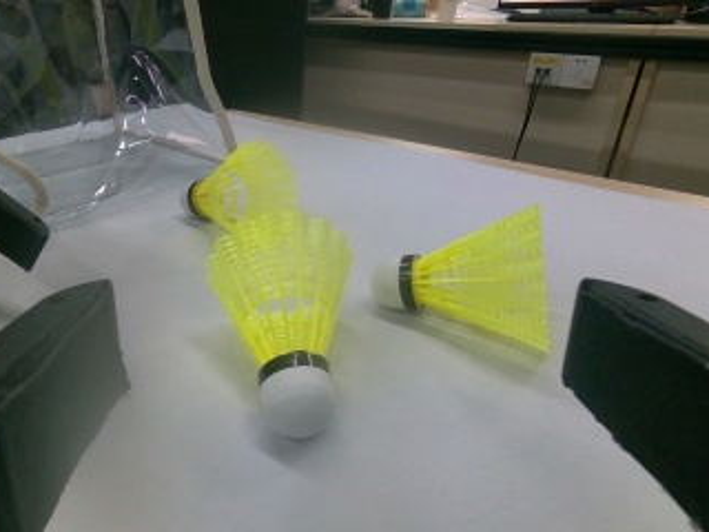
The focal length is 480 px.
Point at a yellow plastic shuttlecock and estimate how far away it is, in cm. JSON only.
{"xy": [280, 260], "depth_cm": 19.0}
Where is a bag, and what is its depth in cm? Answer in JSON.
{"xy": [63, 83], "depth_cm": 33.2}
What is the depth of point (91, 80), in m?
0.35
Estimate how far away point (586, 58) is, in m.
1.17
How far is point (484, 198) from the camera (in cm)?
37.4
